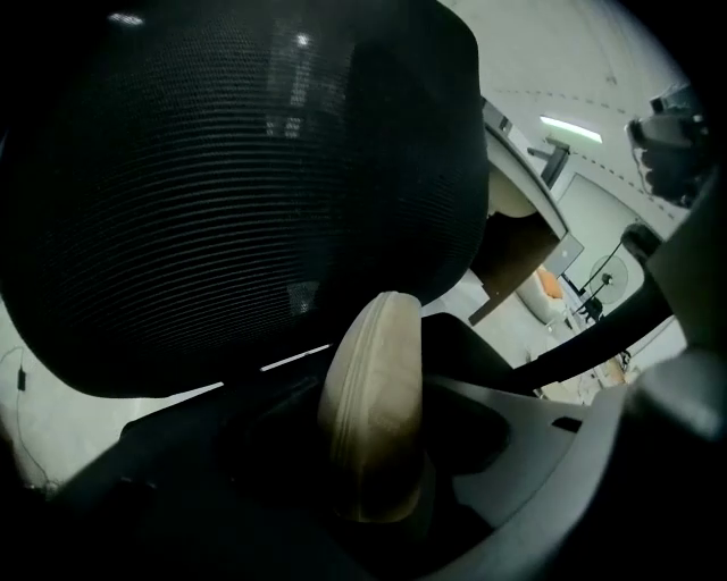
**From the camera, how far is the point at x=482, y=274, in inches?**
36.9 in

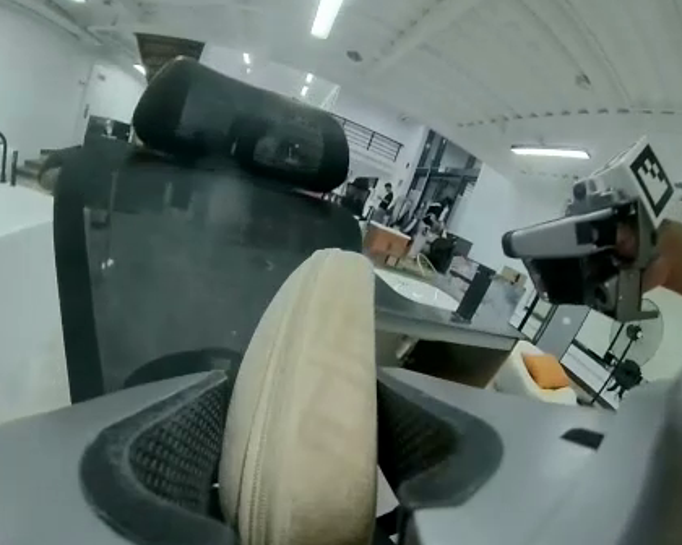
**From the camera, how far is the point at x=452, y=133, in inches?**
158.3 in

